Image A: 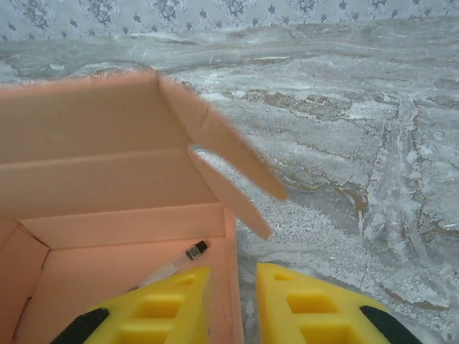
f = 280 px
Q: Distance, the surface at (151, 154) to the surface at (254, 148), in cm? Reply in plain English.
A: A straight line from the surface at (151, 154) to the surface at (254, 148) would be 17.2 cm long.
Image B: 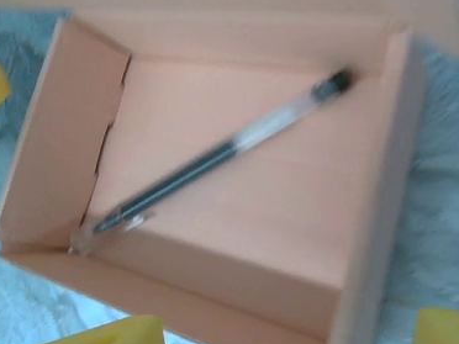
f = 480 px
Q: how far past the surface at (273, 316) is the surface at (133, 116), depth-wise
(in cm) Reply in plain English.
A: Measured from the camera, the surface at (133, 116) sits behind the surface at (273, 316) by 5.6 cm.
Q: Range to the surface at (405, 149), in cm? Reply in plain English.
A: The camera is separated from the surface at (405, 149) by 15.3 cm.
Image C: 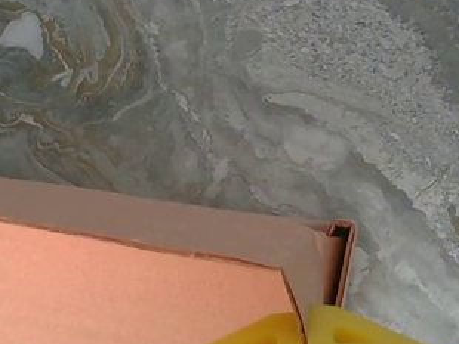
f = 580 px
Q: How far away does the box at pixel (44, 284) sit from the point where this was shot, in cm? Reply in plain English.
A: The box at pixel (44, 284) appears at a camera distance of 11.6 cm.
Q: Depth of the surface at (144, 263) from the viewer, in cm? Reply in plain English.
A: Looking through the camera, the surface at (144, 263) is about 10.9 cm away.
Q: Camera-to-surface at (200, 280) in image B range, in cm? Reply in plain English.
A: Relative to the camera, the surface at (200, 280) in image B sits at a depth of 20.1 cm.
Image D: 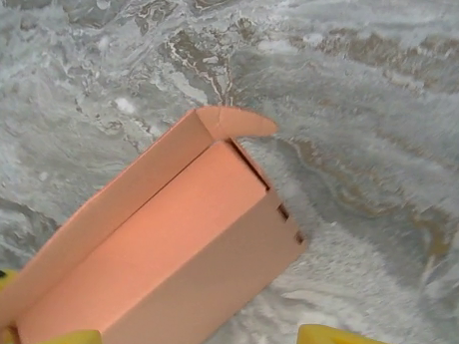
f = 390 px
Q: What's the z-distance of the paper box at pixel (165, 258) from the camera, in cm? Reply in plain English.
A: The paper box at pixel (165, 258) lies at roughly 17.4 cm from the camera.
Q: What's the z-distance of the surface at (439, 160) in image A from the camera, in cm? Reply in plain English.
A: Measured from the camera, the surface at (439, 160) in image A is 25.0 cm away.
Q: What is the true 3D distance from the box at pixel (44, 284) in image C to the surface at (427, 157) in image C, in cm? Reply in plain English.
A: Going straight from the box at pixel (44, 284) in image C to the surface at (427, 157) in image C covers 14.5 cm.
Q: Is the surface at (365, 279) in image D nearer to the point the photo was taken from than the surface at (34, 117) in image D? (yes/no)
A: yes
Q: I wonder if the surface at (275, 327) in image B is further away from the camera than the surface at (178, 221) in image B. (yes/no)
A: no
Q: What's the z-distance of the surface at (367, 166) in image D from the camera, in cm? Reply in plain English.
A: Judging by eye, the surface at (367, 166) in image D is 27.2 cm from the camera.
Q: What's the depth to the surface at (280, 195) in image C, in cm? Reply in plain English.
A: In camera coordinates, the surface at (280, 195) in image C has a depth of 22.2 cm.
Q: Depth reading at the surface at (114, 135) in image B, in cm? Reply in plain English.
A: From the lens, the surface at (114, 135) in image B is about 24.2 cm away.
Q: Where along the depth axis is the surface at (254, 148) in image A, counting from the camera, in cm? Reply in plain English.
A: Measured from the camera, the surface at (254, 148) in image A is 27.7 cm away.
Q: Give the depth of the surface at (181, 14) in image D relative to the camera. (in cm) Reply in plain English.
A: The image puts the surface at (181, 14) in image D at a depth of 41.9 cm.
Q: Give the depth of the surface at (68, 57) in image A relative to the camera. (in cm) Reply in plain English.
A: The z-distance from the camera to the surface at (68, 57) in image A is 43.8 cm.
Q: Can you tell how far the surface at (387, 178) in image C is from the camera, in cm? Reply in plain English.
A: The range from the camera to the surface at (387, 178) in image C is 21.2 cm.
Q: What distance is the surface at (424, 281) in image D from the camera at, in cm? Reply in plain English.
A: The camera's distance to the surface at (424, 281) in image D comes out to 22.8 cm.
